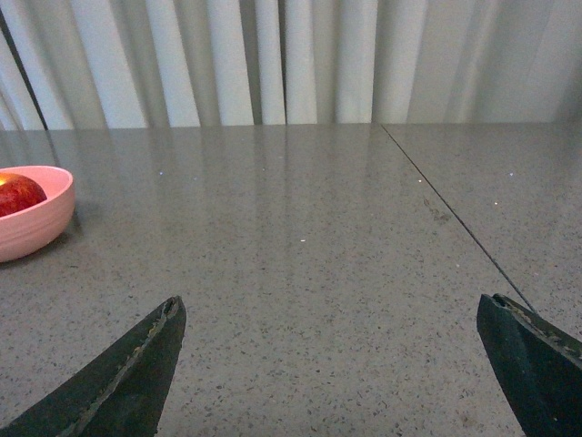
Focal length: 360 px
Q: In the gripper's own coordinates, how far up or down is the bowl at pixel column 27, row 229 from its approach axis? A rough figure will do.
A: 9 centimeters down
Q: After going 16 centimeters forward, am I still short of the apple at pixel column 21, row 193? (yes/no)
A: yes
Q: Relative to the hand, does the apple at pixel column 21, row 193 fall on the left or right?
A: left
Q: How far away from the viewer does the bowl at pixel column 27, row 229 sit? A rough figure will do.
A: about 31 centimeters
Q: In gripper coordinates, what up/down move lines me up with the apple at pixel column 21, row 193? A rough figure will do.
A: 7 centimeters down
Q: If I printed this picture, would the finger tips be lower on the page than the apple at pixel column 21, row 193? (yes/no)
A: yes
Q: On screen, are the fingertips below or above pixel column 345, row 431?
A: above
